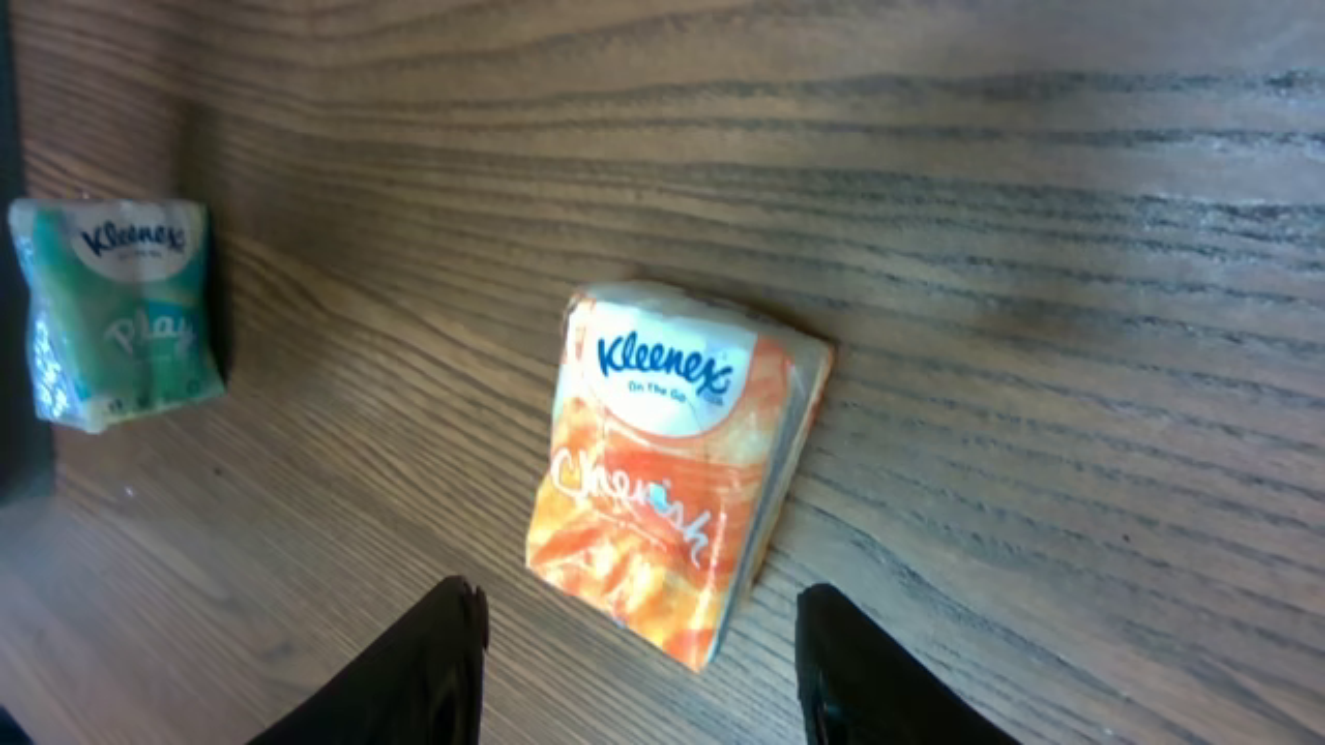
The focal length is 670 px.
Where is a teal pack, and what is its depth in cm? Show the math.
Position in the image: (112, 255)
Edge pixels: (106, 202), (126, 418)
Apparent size = sqrt((126 - 106)^2 + (418 - 202)^2) = 217 px
Actual size ≈ 7.2 cm
Distance from the camera = focal length * actual size / apparent size = 670 * 7.2 / 217 = 22.2 cm
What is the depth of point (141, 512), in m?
0.314
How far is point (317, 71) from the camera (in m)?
0.203
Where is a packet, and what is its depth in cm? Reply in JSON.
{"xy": [692, 379], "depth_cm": 13.0}
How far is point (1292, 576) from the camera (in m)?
0.115
